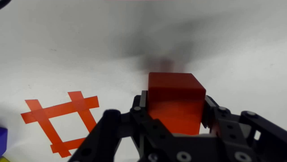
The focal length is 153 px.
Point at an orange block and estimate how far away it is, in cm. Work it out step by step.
Pixel: (177, 107)
Opposite edges: (147, 101), (204, 105)
Size in pixels = √((204 − 147)² + (105 − 101)²) = 57 px
Actual size ≈ 5.1 cm
Distance = focal length × actual size ÷ size in pixels = 153 × 5.1 ÷ 57 = 13.7 cm
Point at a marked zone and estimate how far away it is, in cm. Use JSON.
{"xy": [60, 110], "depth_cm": 22.3}
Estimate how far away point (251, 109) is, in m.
0.225
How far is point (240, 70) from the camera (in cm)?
20.0
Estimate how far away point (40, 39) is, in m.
0.182
